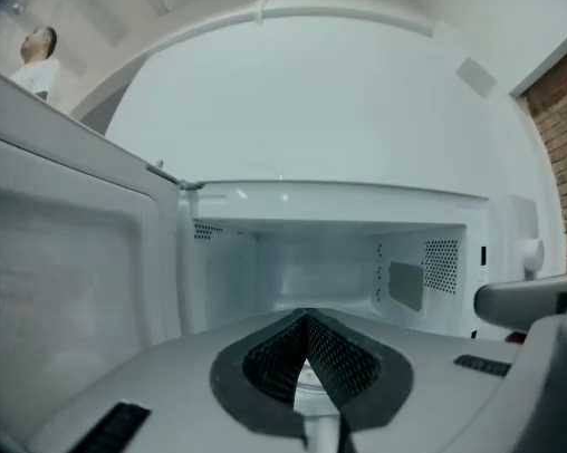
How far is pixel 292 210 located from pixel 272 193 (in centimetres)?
2.2

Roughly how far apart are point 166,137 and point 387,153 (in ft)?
2.931

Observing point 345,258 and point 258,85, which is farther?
point 258,85

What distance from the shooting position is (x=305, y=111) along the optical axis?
0.540 meters

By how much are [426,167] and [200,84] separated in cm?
106.5

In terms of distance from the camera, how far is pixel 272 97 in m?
0.571

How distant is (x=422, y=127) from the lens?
1.520 feet

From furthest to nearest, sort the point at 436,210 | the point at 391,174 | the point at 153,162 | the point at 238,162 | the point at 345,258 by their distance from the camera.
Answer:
the point at 153,162 > the point at 238,162 > the point at 391,174 > the point at 345,258 > the point at 436,210

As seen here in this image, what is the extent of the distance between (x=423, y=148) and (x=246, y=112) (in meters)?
0.678

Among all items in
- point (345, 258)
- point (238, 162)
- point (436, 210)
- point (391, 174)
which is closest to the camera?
point (436, 210)

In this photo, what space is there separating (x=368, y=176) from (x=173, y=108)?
928mm

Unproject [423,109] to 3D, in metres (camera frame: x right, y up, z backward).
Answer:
(0.562, 0.489, -0.470)

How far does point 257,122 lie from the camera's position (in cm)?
56.3

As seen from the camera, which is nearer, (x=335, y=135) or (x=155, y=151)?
(x=335, y=135)

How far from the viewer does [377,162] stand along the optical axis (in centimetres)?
47.5

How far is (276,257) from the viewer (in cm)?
41.1

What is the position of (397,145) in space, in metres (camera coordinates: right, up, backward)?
(0.388, 0.284, -0.470)

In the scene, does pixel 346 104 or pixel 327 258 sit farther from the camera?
pixel 346 104

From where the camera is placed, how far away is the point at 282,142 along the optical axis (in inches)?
21.04

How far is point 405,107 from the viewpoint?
1.585 ft

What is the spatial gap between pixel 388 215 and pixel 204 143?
0.680 meters

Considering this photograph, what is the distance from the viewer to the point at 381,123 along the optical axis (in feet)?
1.607

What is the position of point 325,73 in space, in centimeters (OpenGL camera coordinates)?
(16.1, 65.7, -55.5)
